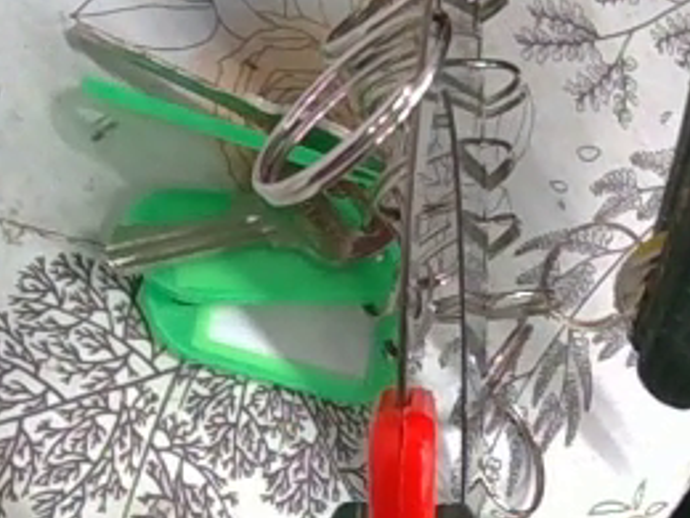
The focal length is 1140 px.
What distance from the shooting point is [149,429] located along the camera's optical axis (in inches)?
6.96

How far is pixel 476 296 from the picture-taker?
21.8cm

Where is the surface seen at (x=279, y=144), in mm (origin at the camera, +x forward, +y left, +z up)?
(184, 10, 18)

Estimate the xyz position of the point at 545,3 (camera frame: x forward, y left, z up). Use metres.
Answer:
(0.249, -0.044, 0.054)

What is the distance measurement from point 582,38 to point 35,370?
5.68 inches

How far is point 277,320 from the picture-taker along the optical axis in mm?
190

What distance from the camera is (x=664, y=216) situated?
17.8 cm

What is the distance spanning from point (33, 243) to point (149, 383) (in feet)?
0.090

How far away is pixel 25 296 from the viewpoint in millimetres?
173

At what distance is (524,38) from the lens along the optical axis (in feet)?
0.799

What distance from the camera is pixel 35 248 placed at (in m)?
0.176

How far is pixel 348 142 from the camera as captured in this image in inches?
6.93

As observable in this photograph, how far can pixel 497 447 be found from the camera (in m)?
0.212

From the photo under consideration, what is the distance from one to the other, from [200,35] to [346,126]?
3.0 cm

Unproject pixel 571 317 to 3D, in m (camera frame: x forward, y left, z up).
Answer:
(0.231, -0.047, -0.012)
